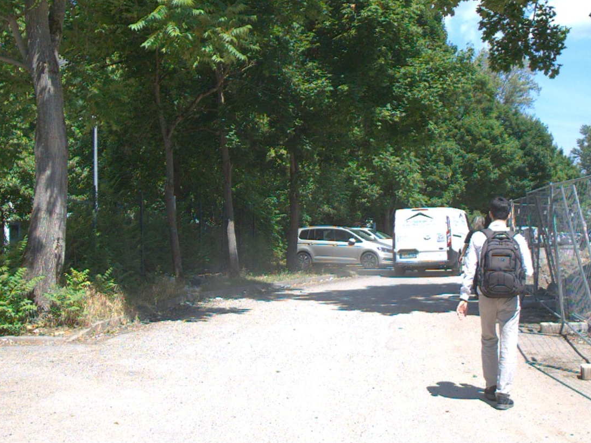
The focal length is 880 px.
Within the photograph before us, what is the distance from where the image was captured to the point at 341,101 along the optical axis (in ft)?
78.0

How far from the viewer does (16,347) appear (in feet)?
36.9

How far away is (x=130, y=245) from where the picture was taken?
17.3 m

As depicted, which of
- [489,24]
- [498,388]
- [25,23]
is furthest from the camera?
[489,24]

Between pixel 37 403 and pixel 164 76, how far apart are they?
1144cm

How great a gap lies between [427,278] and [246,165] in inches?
278

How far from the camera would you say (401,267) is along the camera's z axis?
1046 inches

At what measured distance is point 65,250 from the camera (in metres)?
12.6

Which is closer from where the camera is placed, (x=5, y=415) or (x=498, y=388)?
(x=5, y=415)

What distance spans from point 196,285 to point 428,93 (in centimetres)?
949

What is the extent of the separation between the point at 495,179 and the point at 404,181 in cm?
2146

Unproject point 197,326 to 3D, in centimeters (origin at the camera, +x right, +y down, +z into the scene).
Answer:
(-153, 156, 1365)

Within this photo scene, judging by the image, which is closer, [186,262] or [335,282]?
[186,262]

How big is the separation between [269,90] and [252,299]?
6.48 m

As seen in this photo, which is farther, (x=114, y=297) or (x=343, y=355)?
(x=114, y=297)

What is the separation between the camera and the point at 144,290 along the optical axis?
16.0m

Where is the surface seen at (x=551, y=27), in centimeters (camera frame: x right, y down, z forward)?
(481, -348, 1678)

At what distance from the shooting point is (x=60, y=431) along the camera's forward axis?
675 centimetres

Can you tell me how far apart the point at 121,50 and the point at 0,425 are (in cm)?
1050

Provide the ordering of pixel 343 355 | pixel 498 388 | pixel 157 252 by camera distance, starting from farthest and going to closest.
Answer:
pixel 157 252 > pixel 343 355 > pixel 498 388

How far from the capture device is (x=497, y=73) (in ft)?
57.7

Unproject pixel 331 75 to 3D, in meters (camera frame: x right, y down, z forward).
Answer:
(0.95, -3.71, 23.55)

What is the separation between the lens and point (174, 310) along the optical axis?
1584cm
